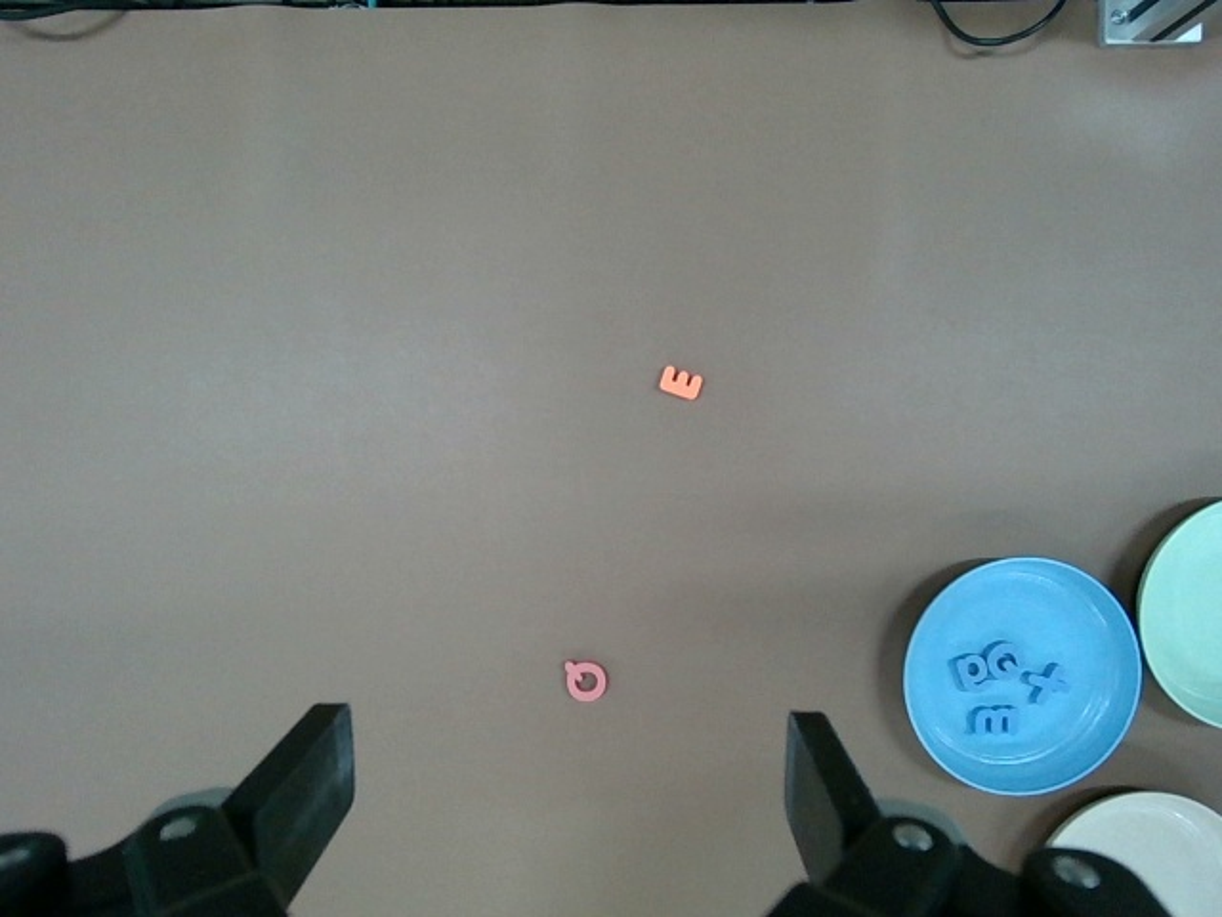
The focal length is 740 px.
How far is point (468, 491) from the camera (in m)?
0.614
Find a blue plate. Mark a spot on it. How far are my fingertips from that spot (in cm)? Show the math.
Where the fingertips would meet: pixel (570, 746), depth ≈ 16.4 cm
Blue plate: pixel (1024, 660), depth ≈ 62.1 cm
Forward = object depth − fingertip depth = 62.1 − 16.4 = 45.7 cm
Right of the fingertips ≈ 35.5 cm
Down from the fingertips ≈ 10.1 cm
Total distance = √(forward² + right² + down²) = √(45.7² + 35.5² + 10.1²) = 58.7 cm
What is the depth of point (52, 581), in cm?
60.9
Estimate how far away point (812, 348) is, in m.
0.616
